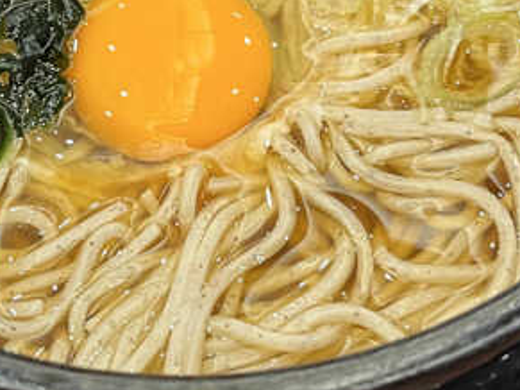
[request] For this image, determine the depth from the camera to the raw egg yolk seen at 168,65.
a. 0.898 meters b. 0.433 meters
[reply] b.
